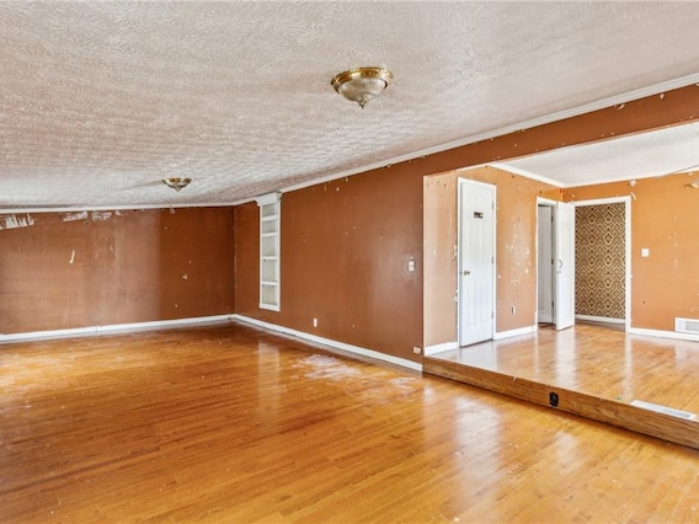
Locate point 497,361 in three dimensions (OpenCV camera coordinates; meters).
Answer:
(1.53, 1.03, 4.37)

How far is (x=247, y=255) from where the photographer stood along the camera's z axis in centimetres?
806

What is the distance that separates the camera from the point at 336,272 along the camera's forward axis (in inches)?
229

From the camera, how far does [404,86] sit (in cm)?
252

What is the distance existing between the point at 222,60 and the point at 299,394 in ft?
9.31

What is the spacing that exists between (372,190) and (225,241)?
423cm

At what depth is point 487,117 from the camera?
3.21 metres

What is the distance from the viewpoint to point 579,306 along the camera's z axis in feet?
25.6

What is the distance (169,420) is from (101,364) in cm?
227

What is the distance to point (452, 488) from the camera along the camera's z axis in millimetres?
2276

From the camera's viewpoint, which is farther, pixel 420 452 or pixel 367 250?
pixel 367 250

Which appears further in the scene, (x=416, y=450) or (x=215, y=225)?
(x=215, y=225)

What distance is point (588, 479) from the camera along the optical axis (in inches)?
93.9

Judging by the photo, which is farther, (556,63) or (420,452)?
(420,452)

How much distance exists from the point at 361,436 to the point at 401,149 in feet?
8.96

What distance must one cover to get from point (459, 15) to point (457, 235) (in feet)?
11.4

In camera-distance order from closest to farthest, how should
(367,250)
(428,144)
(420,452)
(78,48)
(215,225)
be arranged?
(78,48) < (420,452) < (428,144) < (367,250) < (215,225)

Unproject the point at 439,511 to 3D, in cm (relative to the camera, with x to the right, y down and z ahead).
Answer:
(44, 123, 208)

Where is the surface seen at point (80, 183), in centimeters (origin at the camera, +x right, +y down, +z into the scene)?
(-318, -92, 488)

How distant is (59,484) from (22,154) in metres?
2.68

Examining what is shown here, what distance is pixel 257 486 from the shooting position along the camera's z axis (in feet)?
7.57

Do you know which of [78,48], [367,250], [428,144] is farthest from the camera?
[367,250]

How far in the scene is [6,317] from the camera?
635 centimetres
